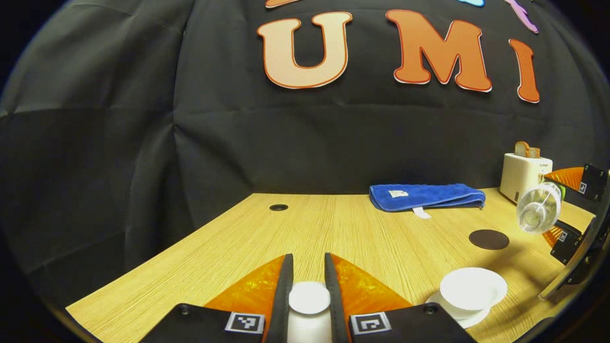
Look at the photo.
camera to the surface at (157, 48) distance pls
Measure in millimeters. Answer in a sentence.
I'd estimate 452 millimeters.
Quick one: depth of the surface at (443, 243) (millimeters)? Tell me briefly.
Approximately 338 millimeters.
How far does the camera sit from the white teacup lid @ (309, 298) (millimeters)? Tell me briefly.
95 millimeters from the camera.
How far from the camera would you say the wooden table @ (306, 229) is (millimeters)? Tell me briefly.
Close to 468 millimeters.
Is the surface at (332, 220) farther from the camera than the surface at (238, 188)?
No.
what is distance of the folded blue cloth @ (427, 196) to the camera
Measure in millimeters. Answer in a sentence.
Its depth is about 565 millimeters.
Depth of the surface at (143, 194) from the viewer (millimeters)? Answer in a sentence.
The camera is 494 millimeters from the surface at (143, 194).
